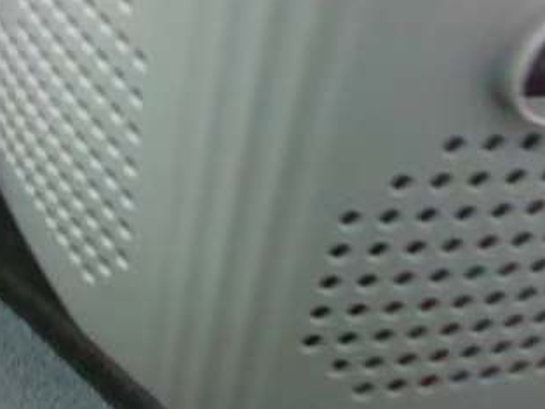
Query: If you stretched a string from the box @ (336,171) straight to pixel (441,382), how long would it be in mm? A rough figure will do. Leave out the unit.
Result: 88
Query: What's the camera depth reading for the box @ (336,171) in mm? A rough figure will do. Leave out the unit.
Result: 242
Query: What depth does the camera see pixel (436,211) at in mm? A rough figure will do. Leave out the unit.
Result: 261
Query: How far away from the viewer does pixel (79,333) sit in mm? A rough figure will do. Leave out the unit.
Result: 318
